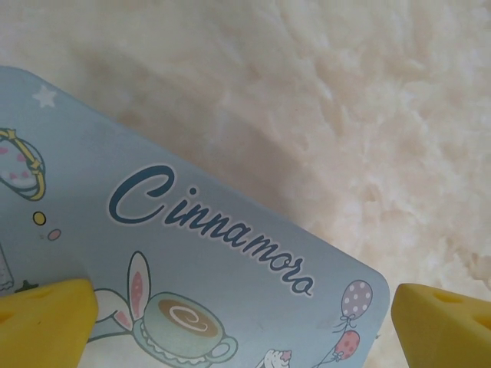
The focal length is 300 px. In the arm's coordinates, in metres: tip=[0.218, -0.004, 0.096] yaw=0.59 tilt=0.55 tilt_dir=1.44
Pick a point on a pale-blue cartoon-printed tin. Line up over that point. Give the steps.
Pale-blue cartoon-printed tin: at (191, 253)
Going straight down, the gripper lands at: (222, 275)
Gap right in the image ≈ -0.012 m
Gap up in the image ≈ 0.009 m
Image right, in the arm's axes = (cos(yaw), sin(yaw)) = (cos(0.59), sin(0.59)) = (0.831, 0.556)
Image up, in the arm's axes = (-sin(yaw), cos(yaw)) = (-0.556, 0.831)
Move = gap right × image right + gap up × image up = -0.012 × (0.831, 0.556) + 0.009 × (-0.556, 0.831) = (-0.015, 0.001) m
New position = tip + move = (0.218, -0.004) + (-0.015, 0.001) = (0.203, -0.003) m
Length of the move = √((-0.015)² + 0.001²) = 0.015 m
Lined up to begin with (within 0.02 m)? 0.015 < 0.02, so yes
